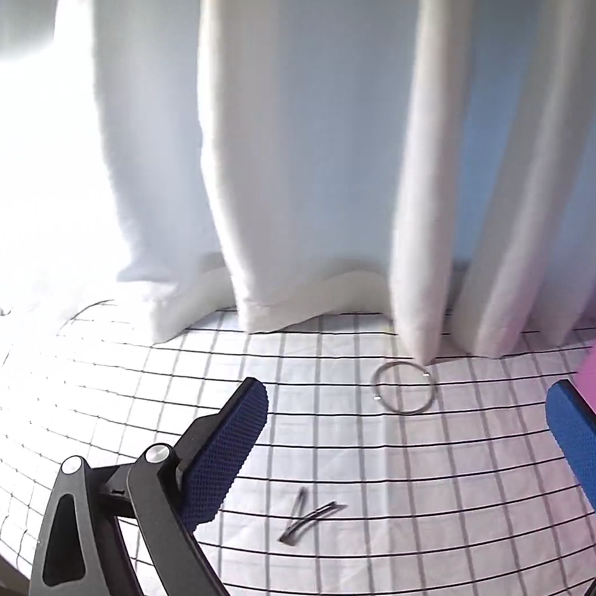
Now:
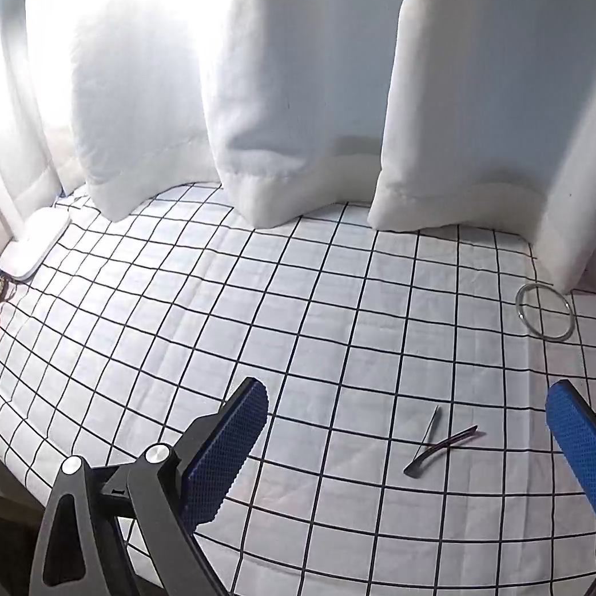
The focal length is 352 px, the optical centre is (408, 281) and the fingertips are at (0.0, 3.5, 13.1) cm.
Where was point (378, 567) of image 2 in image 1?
out of view
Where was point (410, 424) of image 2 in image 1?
[283, 503]
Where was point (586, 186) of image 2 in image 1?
[408, 270]
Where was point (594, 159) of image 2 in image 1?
[405, 246]
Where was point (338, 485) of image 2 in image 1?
[234, 554]
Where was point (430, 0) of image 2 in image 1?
[219, 144]
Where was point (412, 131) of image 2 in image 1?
[242, 255]
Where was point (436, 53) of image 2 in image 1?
[238, 187]
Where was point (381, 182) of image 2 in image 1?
[237, 296]
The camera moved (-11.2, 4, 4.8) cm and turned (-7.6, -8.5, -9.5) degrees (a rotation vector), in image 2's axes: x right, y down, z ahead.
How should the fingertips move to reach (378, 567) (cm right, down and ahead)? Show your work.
In image 1: out of view, so can't triangulate
Depth by eye ≈ 19.4 cm
Right of the camera ≈ -2.2 cm
Down from the camera ≈ 21.0 cm
From the fingertips = (right, down, depth) − fingertips = (-2.2, 21.0, 19.4) − (0.0, 3.5, 13.1) = (-2.2, 17.5, 6.3) cm
Between the fingers? no
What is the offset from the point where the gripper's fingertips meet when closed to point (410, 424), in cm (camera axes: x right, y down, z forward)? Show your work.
In image 1: (283, 503)
Lens distortion: too large to triangulate
Depth by eye ≈ 27.2 cm
Right of the camera ≈ 0.1 cm
Down from the camera ≈ 11.8 cm
From the fingertips = (right, down, depth) − fingertips = (0.1, 11.8, 27.2) − (0.0, 3.5, 13.1) = (0.1, 8.3, 14.1) cm
Between the fingers? no
